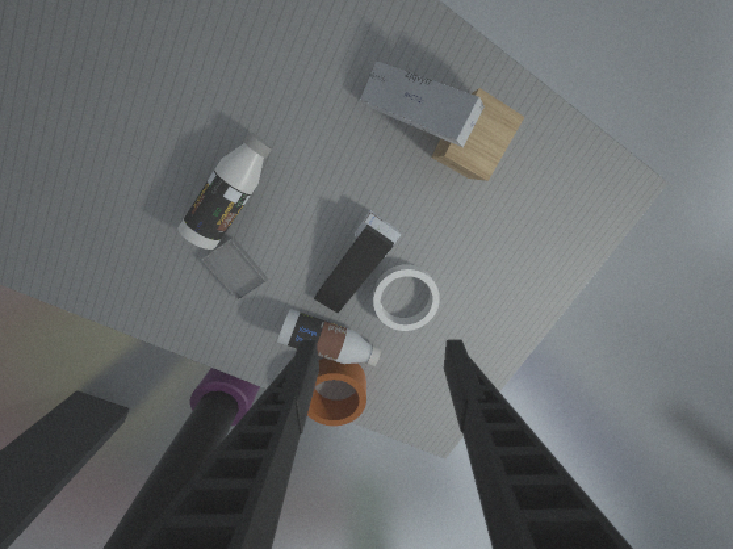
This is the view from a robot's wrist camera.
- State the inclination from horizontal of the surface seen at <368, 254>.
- 16°
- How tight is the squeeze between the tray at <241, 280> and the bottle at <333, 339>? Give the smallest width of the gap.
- 5.0 cm
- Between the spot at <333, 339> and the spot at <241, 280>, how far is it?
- 15.6 cm
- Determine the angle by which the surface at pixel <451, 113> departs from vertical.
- 52°
